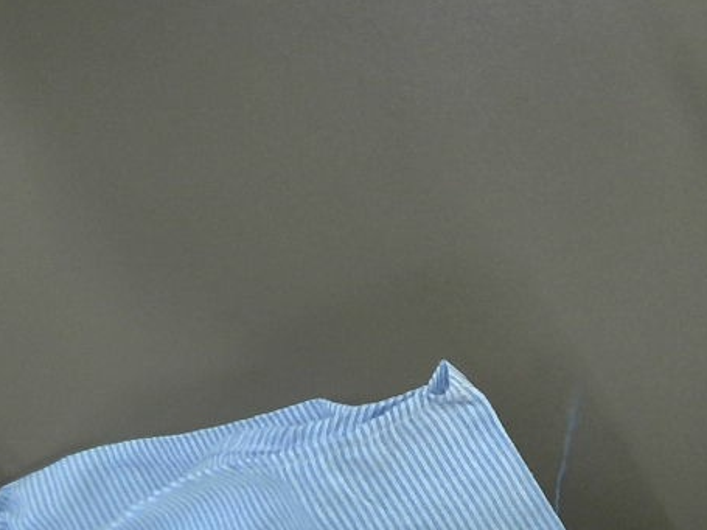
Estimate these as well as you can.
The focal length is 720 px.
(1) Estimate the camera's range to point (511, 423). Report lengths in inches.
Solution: Its depth is about 9.3 inches.
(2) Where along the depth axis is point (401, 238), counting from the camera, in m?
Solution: Depth: 0.240 meters.
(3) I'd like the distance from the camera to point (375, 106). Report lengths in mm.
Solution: Somewhere near 238 millimeters.
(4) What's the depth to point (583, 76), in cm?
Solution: I'd say 22.3 centimeters.
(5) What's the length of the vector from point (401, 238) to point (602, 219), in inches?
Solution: Approximately 2.6 inches.
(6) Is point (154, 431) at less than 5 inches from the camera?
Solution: no
